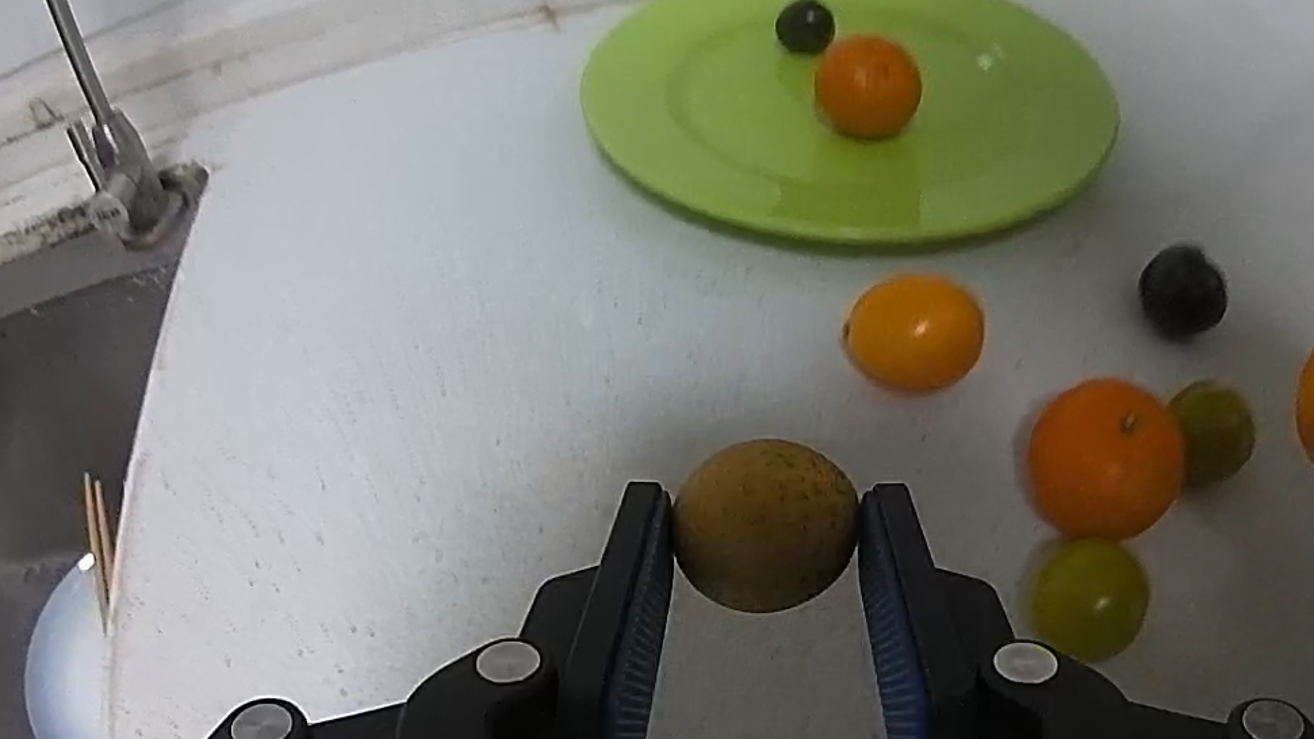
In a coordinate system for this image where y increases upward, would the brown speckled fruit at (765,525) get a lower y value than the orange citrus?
yes
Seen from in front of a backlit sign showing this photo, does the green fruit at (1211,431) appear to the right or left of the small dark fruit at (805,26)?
right
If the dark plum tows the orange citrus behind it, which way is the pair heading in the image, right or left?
right
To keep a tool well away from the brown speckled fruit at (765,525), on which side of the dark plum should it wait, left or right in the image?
right
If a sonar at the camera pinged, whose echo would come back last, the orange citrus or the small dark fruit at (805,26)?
the small dark fruit
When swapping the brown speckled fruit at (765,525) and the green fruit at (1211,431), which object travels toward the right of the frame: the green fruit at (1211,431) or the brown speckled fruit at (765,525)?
the brown speckled fruit
